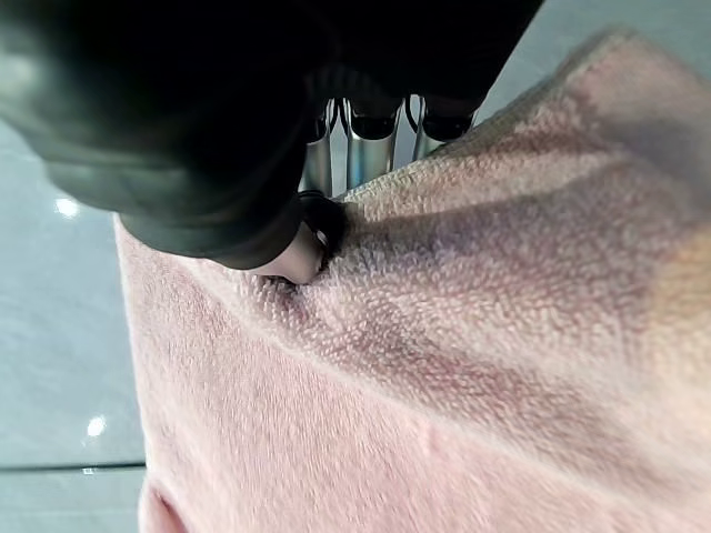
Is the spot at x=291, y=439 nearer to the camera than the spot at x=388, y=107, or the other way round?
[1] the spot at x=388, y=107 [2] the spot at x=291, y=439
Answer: [1]
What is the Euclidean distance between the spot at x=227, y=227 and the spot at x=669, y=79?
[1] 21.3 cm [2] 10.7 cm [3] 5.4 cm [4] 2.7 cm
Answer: [1]
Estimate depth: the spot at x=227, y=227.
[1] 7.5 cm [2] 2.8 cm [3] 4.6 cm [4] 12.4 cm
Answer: [1]
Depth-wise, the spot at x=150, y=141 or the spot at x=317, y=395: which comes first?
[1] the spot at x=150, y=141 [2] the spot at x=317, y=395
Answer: [1]
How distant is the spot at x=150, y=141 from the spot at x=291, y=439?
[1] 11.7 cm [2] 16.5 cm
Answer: [1]
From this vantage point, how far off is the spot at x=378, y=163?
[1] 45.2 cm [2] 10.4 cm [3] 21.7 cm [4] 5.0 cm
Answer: [2]
